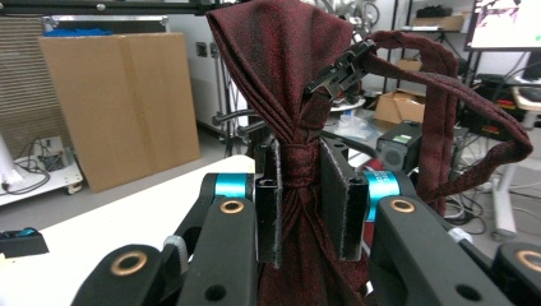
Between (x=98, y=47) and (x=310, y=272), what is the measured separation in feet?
5.852

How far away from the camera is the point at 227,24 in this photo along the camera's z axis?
10.6 centimetres

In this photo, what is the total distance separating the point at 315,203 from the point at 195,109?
245.7 centimetres

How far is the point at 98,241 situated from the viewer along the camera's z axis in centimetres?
41.3

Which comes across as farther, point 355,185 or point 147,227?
point 147,227

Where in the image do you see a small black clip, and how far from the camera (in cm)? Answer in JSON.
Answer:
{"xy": [338, 70], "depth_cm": 11.2}

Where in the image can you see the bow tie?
(281, 96)

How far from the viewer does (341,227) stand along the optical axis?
8.5cm

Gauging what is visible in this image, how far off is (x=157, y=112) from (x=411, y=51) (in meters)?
2.718

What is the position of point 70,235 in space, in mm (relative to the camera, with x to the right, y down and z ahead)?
(-313, 129, 430)

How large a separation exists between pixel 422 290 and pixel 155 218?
46.9cm

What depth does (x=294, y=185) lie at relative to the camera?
0.360 ft

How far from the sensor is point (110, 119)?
5.414 feet

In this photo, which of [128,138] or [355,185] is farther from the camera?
[128,138]

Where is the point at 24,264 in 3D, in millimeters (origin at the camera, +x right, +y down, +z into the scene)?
(-338, 154, 380)

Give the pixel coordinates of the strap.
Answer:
[445, 128]

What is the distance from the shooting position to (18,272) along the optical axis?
368 millimetres

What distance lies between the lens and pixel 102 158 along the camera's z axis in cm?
170.2

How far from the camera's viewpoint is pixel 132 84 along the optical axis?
166.0 centimetres

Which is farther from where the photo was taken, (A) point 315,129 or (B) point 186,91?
(B) point 186,91
